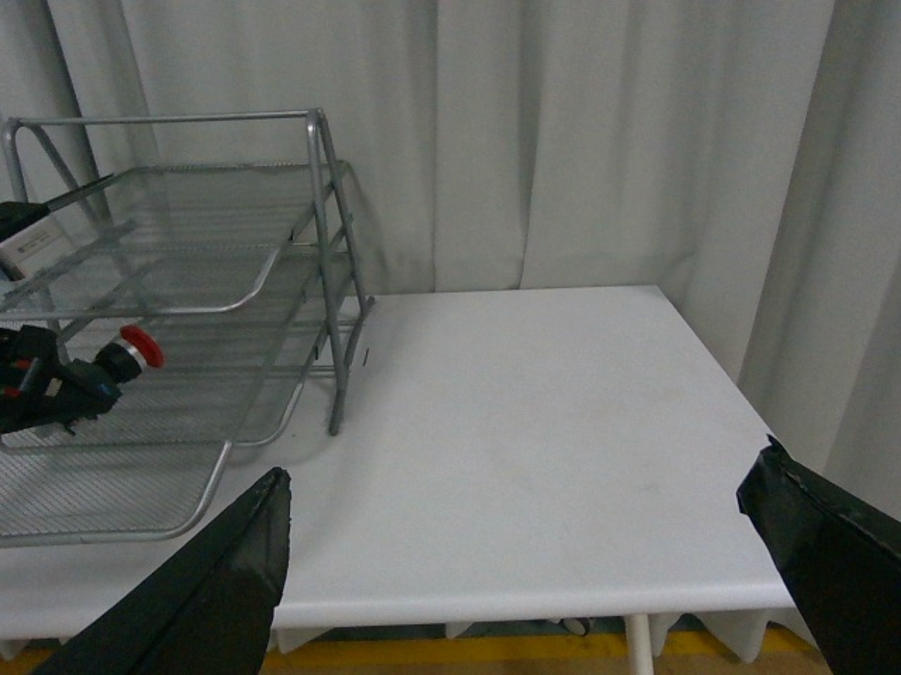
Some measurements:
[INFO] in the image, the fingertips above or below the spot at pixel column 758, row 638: above
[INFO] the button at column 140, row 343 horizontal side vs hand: left
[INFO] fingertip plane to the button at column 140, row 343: 11 in
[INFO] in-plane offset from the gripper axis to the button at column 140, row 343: 9 in to the left, 5 in down
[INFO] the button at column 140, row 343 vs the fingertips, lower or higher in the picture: higher
